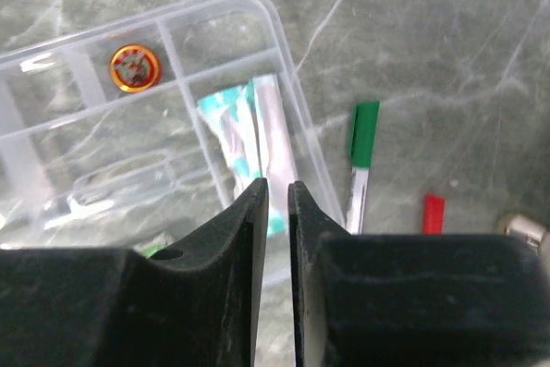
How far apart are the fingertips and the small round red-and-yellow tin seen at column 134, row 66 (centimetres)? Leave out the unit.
10.8
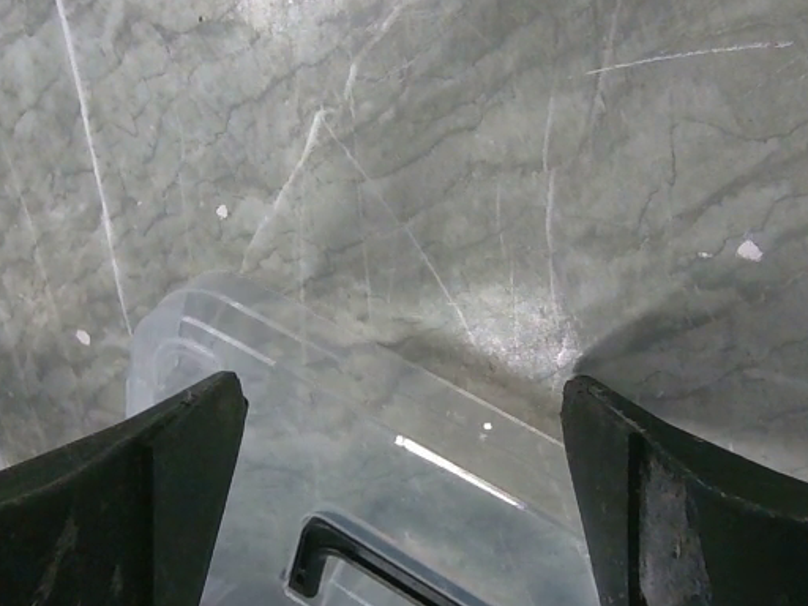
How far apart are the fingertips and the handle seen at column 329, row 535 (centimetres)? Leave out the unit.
6.4
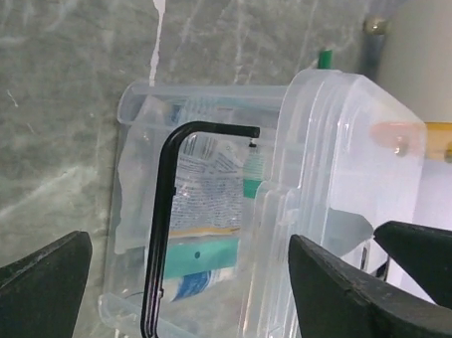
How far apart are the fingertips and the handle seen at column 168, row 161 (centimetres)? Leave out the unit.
4.2
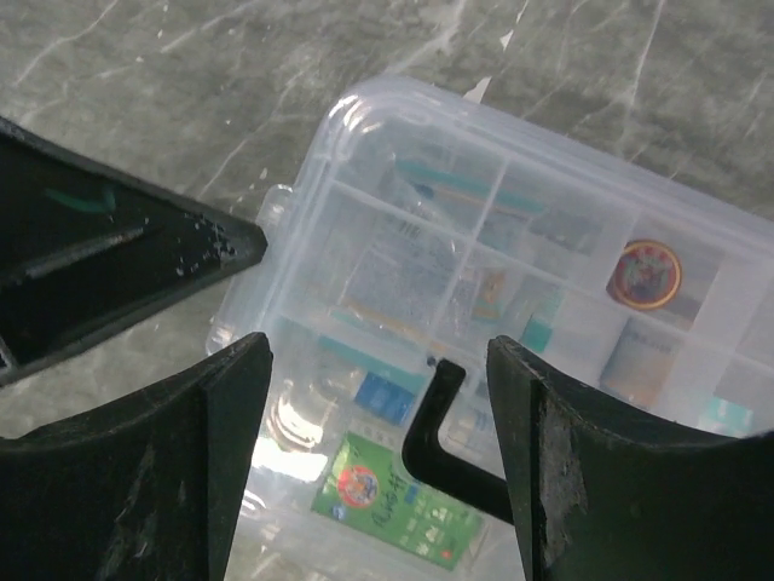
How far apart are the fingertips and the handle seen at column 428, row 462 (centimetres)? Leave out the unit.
4.7
